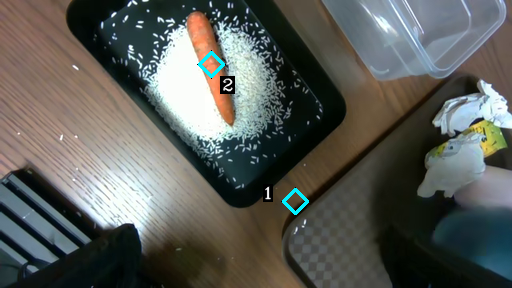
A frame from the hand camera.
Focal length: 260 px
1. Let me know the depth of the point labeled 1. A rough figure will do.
14 inches or so.
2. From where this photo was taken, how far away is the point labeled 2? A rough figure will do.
It's roughly 11 inches from the lens.
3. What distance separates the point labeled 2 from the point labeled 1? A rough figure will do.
Close to 8 inches.
